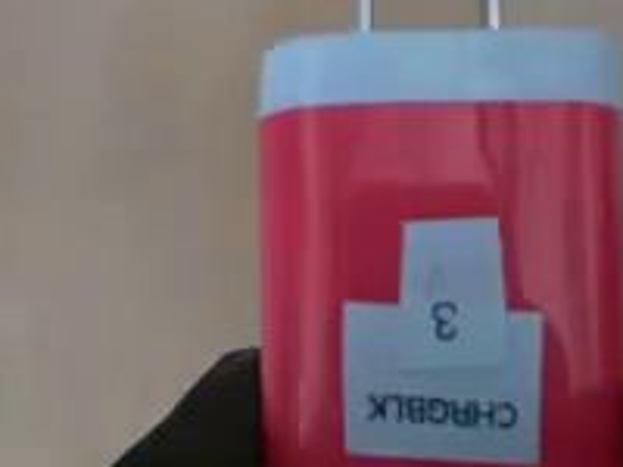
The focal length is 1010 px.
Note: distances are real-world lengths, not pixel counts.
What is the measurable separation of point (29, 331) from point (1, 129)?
34 mm

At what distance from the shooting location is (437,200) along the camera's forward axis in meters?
0.08

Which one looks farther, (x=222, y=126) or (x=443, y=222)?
(x=222, y=126)

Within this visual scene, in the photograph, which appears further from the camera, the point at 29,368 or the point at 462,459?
the point at 29,368

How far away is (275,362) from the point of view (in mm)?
83

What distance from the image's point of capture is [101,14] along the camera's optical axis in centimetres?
15.2

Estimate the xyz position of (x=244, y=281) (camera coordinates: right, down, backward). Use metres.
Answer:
(-0.011, 0.008, -0.165)

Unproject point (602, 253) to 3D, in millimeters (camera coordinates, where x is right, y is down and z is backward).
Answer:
(23, 2, -81)

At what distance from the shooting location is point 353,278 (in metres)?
0.08

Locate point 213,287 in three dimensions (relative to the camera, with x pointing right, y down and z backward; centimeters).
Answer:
(-1.6, 0.9, -16.5)

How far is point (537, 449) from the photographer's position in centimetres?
8.0

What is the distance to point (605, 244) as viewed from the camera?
0.268 feet

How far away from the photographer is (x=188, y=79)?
155 mm

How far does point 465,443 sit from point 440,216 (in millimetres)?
18

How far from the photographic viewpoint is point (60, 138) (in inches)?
6.19

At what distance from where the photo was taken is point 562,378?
0.08m

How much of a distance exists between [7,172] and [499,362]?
0.10 m

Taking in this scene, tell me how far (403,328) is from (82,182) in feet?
0.30

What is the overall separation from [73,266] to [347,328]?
9.3 centimetres

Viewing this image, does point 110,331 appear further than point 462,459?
Yes

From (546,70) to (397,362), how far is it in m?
0.03
